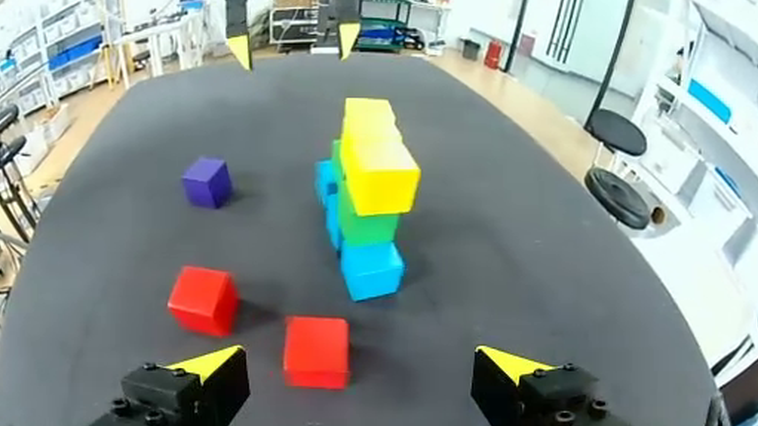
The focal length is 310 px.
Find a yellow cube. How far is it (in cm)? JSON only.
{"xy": [383, 174], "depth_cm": 15.1}
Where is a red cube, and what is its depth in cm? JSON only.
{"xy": [318, 340], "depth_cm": 14.7}
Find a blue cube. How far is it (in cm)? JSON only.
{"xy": [373, 267], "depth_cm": 18.6}
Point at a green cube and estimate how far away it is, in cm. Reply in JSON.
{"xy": [359, 229], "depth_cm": 18.1}
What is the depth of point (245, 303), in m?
0.188
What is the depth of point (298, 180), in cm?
27.8
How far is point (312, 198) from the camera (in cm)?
26.4
